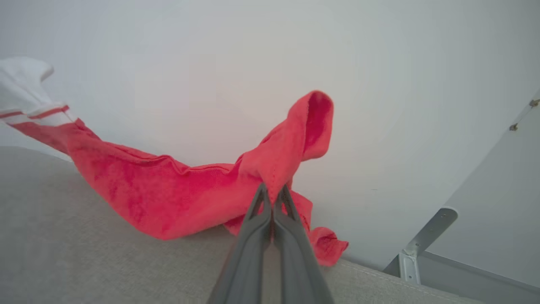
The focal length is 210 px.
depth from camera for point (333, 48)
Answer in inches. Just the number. 9.8
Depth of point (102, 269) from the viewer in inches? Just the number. 7.9
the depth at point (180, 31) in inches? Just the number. 11.6
